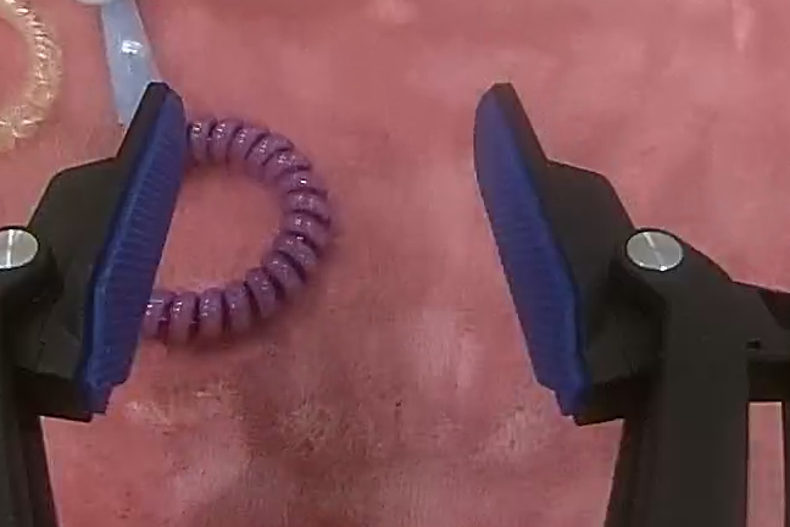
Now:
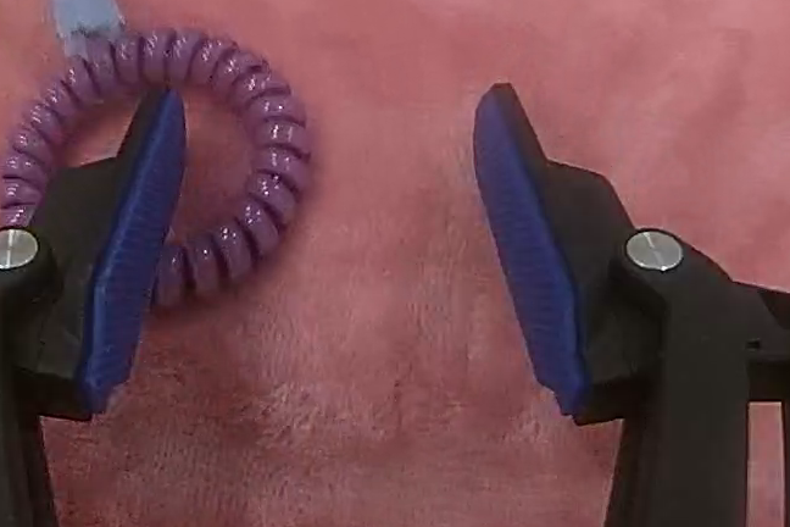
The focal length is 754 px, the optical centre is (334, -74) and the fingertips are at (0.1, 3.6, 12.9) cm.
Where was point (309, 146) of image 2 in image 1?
[329, 213]
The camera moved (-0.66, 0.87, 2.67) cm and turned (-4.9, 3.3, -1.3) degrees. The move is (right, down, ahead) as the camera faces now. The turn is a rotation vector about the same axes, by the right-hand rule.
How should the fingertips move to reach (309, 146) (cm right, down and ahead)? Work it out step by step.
In image 1: (329, 213)
Lens distortion: small
Without the rotation = (329, 213) rotated by (4.9, -3.3, 1.3) degrees = (281, 141)
Shift in x = 281 - 309 = -28 px
Pixels from centre = 281 - 334 = -53 px
Depth = (focal length * move right - pixels from centre * move ahead) / shift = (754 * (-0.66) - (-53) * 2.67) / (-28) = (-497.64 - (-141.51)) / (-28) = -356.13 / (-28) = 12.7 cm
Right of the camera = (x - centre x) * depth / focal length = (309 - 334) * 12.7 / 754 = -0.4 cm
Down from the camera = (y - centre y) * depth / focal length = (146 - (-74)) * 12.7 / 754 = 3.7 cm
From the fingertips = (right, down, depth) - fingertips = (-0.4, 3.7, 12.7) - (0.1, 3.6, 12.9) = (-0.5, 0.1, -0.2) cm
Would the fingertips close on that exact spot? yes
